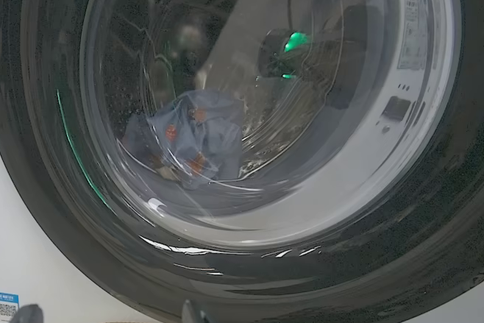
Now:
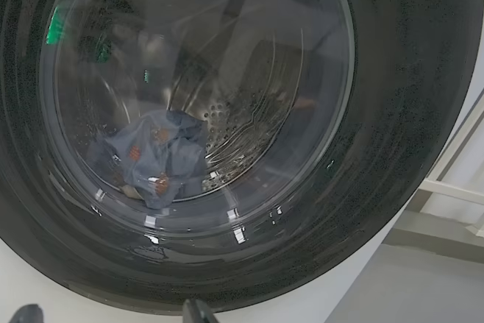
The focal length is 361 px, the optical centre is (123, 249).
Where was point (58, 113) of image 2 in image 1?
[97, 98]
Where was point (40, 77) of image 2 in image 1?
[80, 63]
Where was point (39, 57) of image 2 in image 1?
[79, 44]
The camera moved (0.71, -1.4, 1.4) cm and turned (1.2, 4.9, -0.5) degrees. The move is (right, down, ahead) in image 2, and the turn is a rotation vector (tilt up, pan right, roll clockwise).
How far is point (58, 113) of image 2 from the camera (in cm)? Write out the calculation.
Match in image 1: (97, 98)
Lens distortion: small
With the camera's turn undone = (97, 98) rotated by (-1.2, -4.9, 0.5) degrees = (67, 105)
Disparity in x = 67 - 58 = 9 px, too small to triangulate
Depth ~ 36.6 cm
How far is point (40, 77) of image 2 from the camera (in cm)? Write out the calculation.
Match in image 1: (80, 63)
Lens distortion: small
With the camera's turn undone = (80, 63) rotated by (-1.2, -4.9, 0.5) degrees = (51, 70)
Disparity in x = 51 - 40 = 11 px
Pixels from centre = 51 - 123 = -72 px
Depth = (focal length * move right - pixels from centre * move ahead) / disparity = (361 * 0.71 - (-72) * 1.4) / 11 = (256.31 - (-100.8)) / 11 = 357.11 / 11 = 32.5 cm
